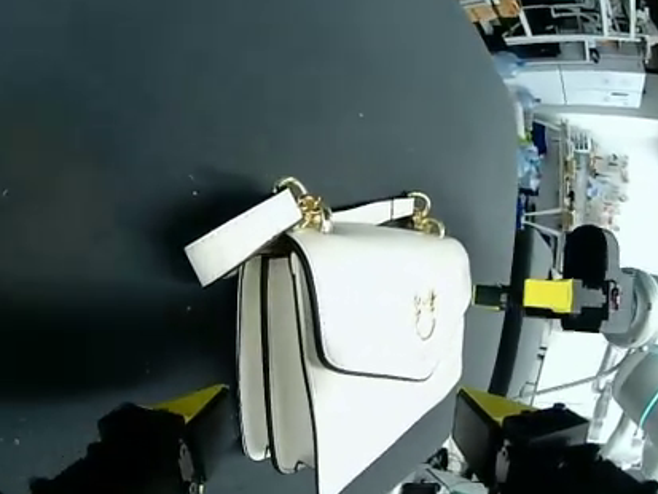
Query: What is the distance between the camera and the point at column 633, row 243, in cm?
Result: ~340.9 centimetres
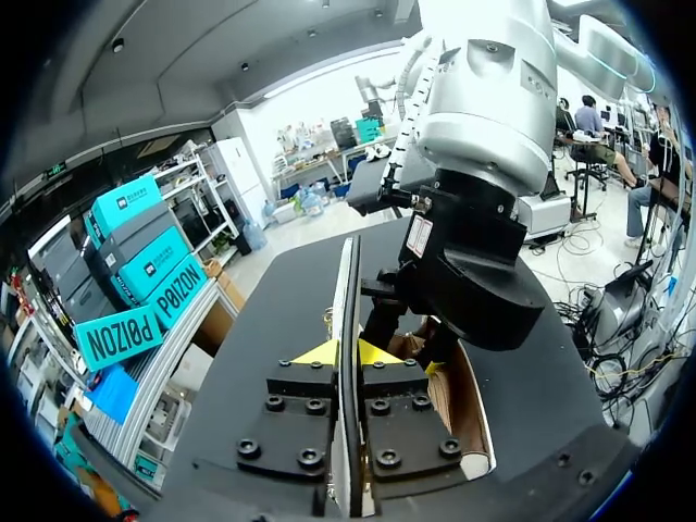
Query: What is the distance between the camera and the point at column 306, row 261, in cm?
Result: ~70.7 centimetres
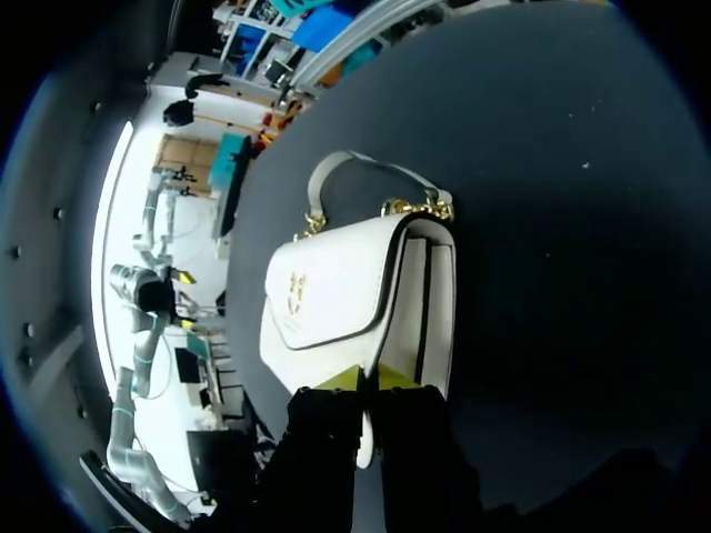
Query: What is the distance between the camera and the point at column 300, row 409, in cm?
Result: ~7.1 centimetres
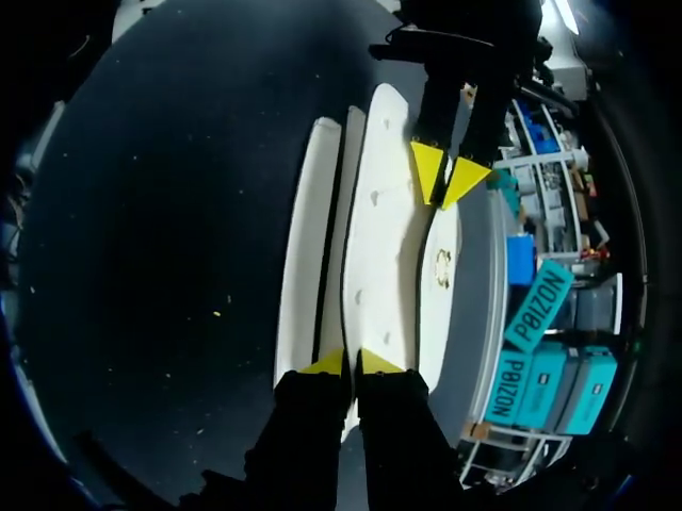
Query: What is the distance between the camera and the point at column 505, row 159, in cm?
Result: ~215.0 centimetres
